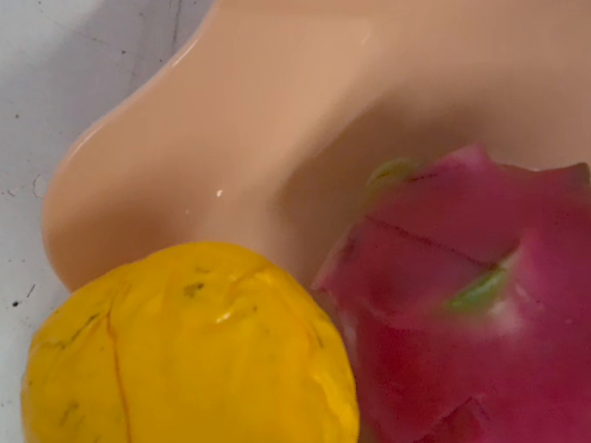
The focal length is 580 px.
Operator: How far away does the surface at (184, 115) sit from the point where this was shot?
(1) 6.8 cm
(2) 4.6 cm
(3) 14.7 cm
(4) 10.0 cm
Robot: (3) 14.7 cm
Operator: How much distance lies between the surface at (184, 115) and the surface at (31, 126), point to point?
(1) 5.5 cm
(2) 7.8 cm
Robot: (2) 7.8 cm
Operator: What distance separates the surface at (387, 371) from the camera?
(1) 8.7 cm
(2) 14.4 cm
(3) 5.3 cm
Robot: (2) 14.4 cm
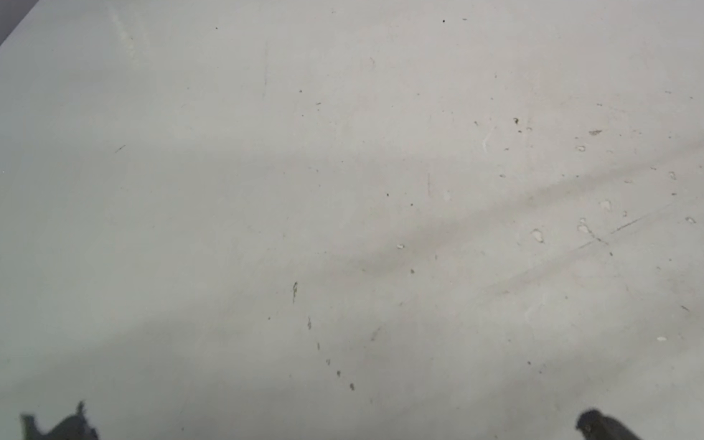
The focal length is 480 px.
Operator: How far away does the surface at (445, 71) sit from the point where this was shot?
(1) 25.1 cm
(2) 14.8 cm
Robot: (1) 25.1 cm
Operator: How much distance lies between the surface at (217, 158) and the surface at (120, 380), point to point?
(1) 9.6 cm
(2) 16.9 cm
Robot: (1) 9.6 cm
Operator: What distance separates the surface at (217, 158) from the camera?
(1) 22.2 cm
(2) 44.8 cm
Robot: (1) 22.2 cm
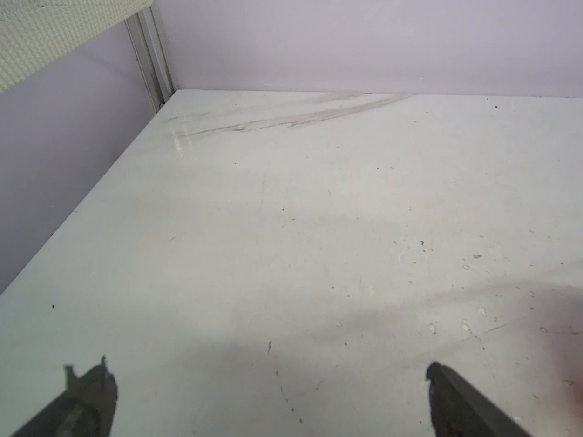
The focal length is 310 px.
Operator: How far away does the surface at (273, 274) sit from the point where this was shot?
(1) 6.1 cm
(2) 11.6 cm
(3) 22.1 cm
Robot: (3) 22.1 cm
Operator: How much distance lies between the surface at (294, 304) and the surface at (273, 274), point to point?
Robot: 2.6 cm
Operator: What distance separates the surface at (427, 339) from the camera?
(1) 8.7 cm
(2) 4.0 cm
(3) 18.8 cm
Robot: (3) 18.8 cm
